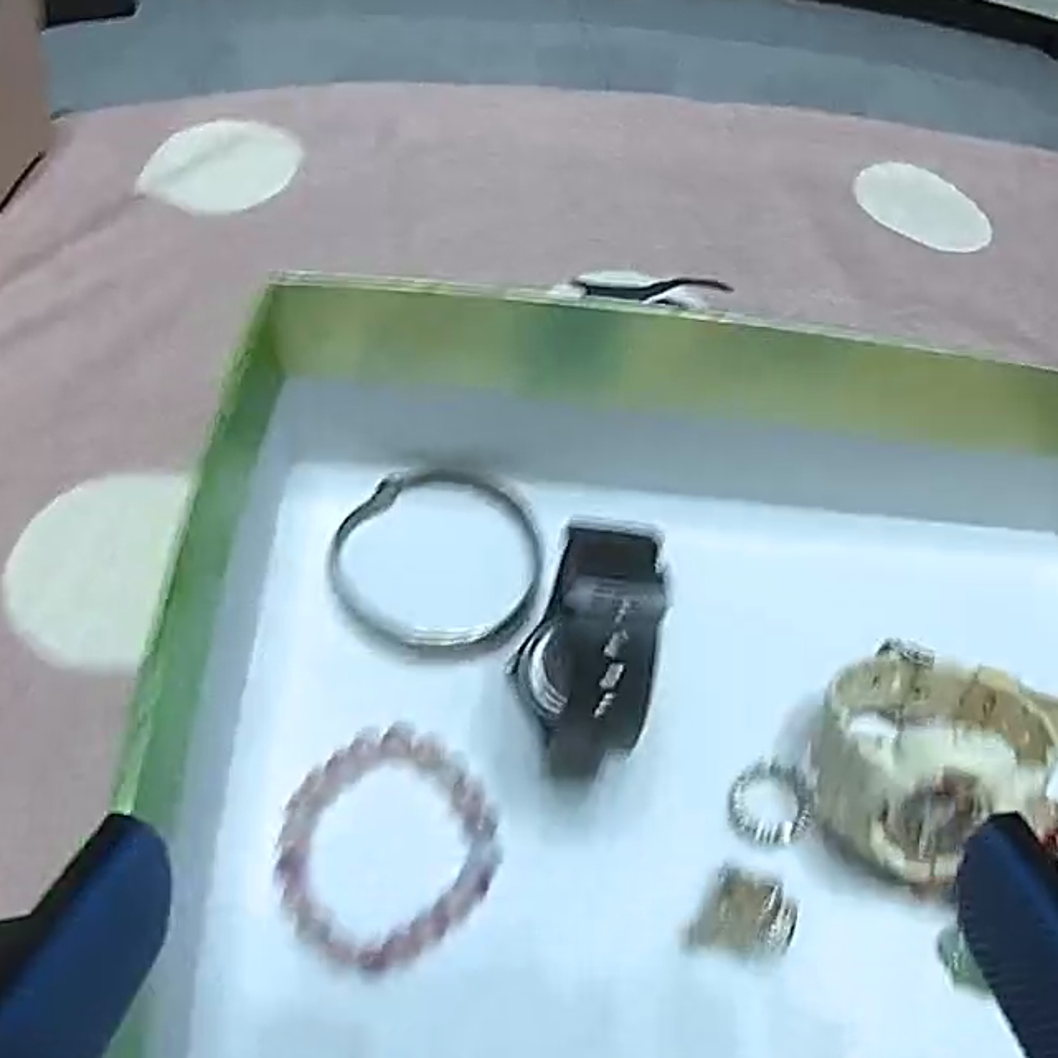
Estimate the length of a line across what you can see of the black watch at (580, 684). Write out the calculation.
Actual size: about 6.2 cm
Edges: (563, 783), (609, 523)
Apparent size = sqrt((609 - 563)^2 + (783 - 523)^2) = 264 px
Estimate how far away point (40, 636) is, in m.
0.256
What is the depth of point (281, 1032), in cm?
20.1
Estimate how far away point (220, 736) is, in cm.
22.7
